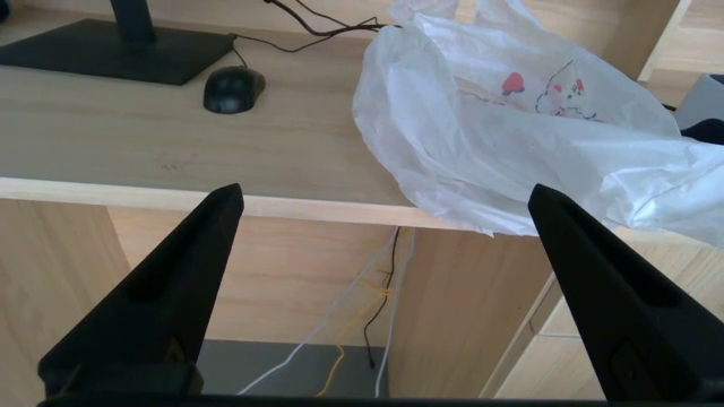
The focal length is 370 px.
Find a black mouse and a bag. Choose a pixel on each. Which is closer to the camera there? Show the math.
Black mouse: pixel (234, 83), depth ≈ 36.4 cm
Bag: pixel (496, 112), depth ≈ 20.5 cm
Depths: 20.5 < 36.4
Closer: bag
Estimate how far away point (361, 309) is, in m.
1.005
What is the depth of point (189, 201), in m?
0.256
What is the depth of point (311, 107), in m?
0.389
